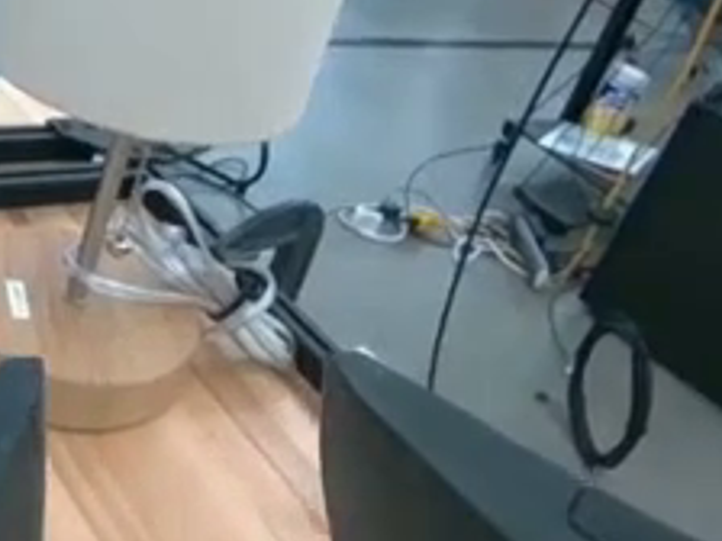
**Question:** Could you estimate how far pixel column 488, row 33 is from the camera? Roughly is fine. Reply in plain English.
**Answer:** In camera coordinates, pixel column 488, row 33 has a depth of 4.5 m.

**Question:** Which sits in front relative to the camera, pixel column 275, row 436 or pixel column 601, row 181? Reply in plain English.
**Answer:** When pixel column 275, row 436 and pixel column 601, row 181 are compared by distance to the camera, the closer is pixel column 275, row 436.

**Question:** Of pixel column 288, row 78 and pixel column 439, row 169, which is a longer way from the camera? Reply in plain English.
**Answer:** Comparing how far pixel column 288, row 78 and pixel column 439, row 169 are from the camera, the farther is pixel column 439, row 169.

